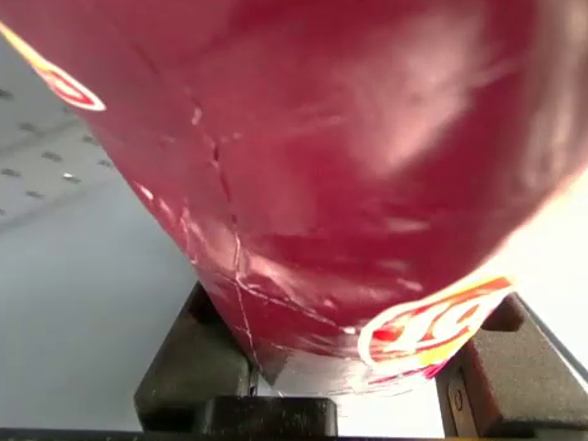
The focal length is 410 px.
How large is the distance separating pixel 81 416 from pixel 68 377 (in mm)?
22

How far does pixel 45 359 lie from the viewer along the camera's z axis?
225mm

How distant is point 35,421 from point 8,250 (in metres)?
0.105

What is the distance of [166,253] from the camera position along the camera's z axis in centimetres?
25.7

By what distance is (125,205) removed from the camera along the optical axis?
27.3 cm

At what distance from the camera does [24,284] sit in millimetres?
247

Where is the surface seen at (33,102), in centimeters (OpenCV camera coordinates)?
(-13.0, -5.9, 21.1)

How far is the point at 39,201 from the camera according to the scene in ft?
0.859

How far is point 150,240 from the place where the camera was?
10.29 inches

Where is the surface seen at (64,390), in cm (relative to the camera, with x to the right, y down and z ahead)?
(-11.9, 8.8, 21.7)

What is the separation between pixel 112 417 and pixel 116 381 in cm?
1.8

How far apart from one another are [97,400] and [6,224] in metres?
0.125

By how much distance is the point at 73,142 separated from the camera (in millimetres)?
244

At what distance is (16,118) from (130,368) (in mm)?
140

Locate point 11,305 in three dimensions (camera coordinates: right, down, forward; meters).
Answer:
(-0.161, 0.049, 0.240)

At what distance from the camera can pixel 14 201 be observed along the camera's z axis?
25.1cm

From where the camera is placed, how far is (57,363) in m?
0.224
